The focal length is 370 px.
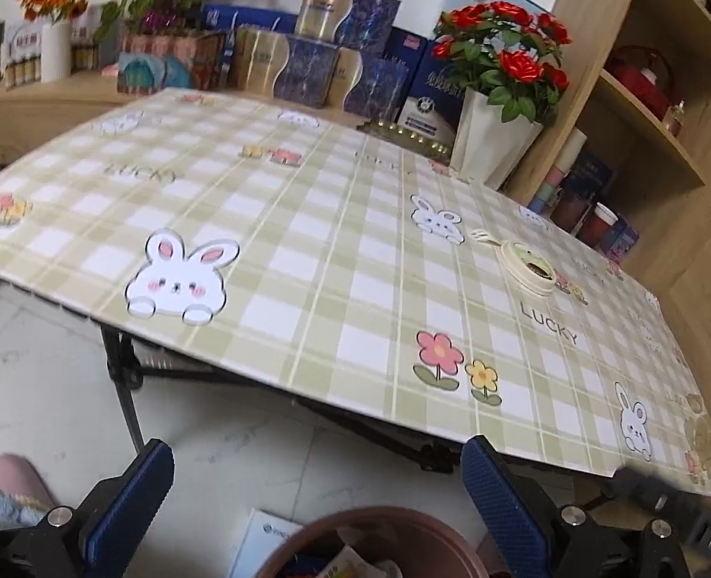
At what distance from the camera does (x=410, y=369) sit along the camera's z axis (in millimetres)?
246

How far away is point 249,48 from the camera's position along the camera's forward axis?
71.3 centimetres

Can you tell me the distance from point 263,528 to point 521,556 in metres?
0.544

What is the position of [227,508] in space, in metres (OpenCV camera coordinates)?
(-0.221, 0.383, 0.528)

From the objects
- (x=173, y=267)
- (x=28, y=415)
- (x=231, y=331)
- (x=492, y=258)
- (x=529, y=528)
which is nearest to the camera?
(x=529, y=528)

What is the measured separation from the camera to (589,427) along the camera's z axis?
0.894ft

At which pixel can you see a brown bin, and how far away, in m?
[376, 516], 0.303 m

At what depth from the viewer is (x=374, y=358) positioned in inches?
9.54

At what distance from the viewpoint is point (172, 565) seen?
41.2 cm

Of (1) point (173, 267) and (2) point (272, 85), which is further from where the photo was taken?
(2) point (272, 85)

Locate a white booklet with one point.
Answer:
[252, 564]

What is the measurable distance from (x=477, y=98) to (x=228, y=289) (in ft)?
2.102

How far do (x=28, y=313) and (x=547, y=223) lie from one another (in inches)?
47.06

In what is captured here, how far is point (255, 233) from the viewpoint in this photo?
300 mm

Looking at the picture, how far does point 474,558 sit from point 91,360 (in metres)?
0.790

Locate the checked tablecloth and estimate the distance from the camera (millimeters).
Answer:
[317, 226], 338 millimeters

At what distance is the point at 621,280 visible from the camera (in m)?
0.656

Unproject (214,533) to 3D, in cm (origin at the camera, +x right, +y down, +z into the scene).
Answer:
(-23.3, 41.4, 48.4)

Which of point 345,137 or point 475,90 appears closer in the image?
point 345,137

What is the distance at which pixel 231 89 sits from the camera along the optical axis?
30.36 inches
